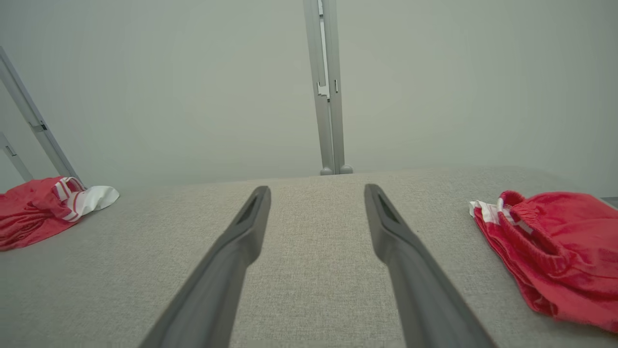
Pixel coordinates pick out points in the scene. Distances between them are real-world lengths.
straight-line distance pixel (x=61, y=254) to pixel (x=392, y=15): 80.0 centimetres
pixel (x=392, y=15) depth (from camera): 57.6 centimetres
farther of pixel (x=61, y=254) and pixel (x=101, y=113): Pixel (x=101, y=113)
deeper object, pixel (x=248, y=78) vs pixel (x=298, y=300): Pixel (x=248, y=78)
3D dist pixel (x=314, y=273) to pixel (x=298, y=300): 3.3 centimetres
